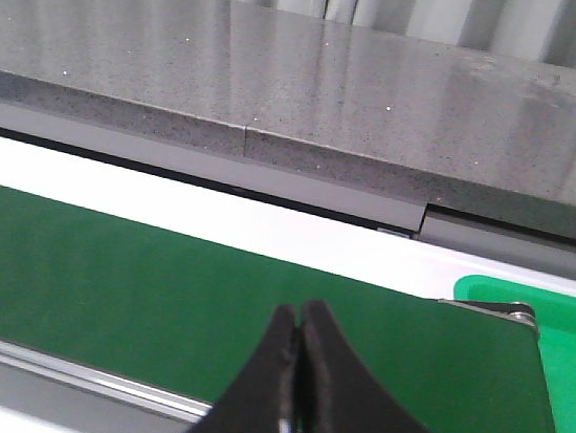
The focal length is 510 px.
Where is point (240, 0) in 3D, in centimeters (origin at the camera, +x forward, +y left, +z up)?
(113.4, 10.5, 47.6)

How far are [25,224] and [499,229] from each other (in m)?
0.482

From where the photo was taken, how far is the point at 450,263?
22.83 inches

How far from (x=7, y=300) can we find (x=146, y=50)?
491mm

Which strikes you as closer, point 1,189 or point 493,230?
point 1,189

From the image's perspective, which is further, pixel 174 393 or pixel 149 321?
pixel 149 321

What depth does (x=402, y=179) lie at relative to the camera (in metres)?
0.568

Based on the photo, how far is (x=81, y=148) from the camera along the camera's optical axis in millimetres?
663

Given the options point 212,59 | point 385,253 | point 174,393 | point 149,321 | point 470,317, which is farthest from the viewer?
point 212,59

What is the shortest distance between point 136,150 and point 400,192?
0.326 meters

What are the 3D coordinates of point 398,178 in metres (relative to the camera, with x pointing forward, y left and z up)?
(0.568, -0.123, 0.042)

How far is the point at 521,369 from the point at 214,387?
0.215 meters

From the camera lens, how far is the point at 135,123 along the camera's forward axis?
2.025 feet

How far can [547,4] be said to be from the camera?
0.965 meters

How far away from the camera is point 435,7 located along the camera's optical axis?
1045 millimetres

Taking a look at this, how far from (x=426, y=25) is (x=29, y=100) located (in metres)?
0.783

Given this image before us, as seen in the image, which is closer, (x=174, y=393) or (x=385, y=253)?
(x=174, y=393)

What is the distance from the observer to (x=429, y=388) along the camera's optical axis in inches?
13.61

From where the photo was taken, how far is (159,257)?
1.381ft

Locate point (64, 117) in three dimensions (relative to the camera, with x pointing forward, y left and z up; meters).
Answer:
(0.642, 0.275, 0.121)

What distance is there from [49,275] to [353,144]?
34.5cm

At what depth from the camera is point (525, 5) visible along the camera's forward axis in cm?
100.1

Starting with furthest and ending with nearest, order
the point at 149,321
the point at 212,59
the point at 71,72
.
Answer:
the point at 212,59
the point at 71,72
the point at 149,321
